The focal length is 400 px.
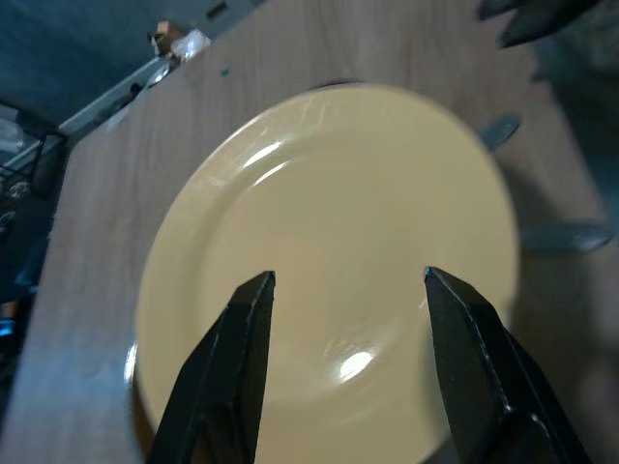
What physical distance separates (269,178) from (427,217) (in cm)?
10.8

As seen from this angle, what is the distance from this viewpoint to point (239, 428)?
69 millimetres

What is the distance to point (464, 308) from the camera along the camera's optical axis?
0.083 metres

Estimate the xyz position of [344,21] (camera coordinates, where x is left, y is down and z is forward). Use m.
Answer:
(-0.031, -0.203, 0.384)

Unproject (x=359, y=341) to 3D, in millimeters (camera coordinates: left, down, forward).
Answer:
(-21, 50, 175)

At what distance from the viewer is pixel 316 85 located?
37.7 cm

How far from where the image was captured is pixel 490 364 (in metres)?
0.071

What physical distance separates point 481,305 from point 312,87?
1.099 ft

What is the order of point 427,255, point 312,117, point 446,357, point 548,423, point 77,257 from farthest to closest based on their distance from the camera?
point 77,257 → point 312,117 → point 427,255 → point 446,357 → point 548,423

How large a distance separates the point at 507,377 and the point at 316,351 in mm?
124

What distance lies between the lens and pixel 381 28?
352mm

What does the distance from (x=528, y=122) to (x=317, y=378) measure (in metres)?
0.199

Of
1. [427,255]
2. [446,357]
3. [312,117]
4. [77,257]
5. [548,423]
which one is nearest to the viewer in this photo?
[548,423]

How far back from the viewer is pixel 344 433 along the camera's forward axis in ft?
0.501

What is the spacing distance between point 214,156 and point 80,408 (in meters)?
0.343

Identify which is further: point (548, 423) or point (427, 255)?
point (427, 255)

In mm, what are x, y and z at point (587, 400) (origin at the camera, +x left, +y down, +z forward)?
(-127, 80, 181)

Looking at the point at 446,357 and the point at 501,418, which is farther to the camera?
the point at 446,357

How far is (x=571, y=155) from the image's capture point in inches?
8.76

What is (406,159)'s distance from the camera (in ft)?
0.650

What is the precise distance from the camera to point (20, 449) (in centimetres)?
45.9

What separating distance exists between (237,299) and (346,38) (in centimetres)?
35.0

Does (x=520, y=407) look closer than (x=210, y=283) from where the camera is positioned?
Yes
